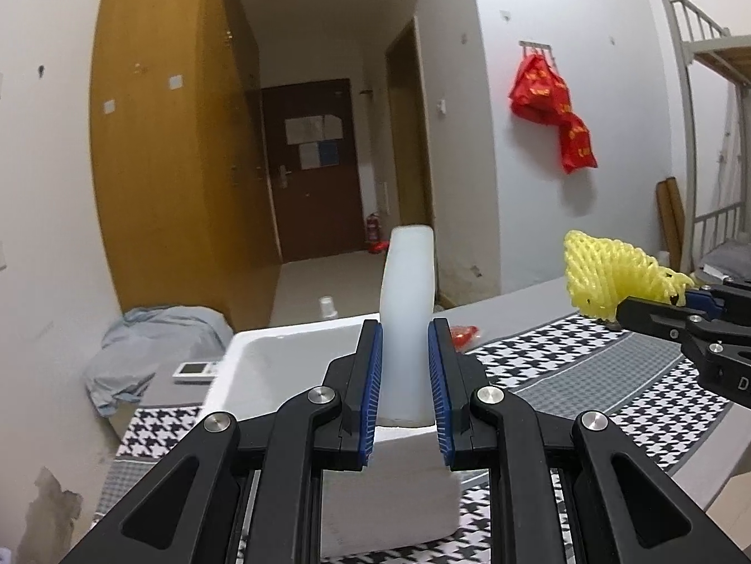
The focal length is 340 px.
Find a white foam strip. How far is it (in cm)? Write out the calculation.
Pixel: (408, 299)
Opposite edges: (382, 326), (427, 326)
Span in the image = 427 - 382 = 45 px
Real span ~ 1.7 cm
Depth = focal length * real span / span in the image = 340 * 1.7 / 45 = 12.8 cm
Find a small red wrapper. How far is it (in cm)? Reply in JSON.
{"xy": [466, 333], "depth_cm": 54.2}
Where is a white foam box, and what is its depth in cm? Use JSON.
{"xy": [268, 371], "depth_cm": 31.1}
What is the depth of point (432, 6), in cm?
173.1
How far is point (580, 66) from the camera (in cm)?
151.6
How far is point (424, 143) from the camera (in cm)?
233.5
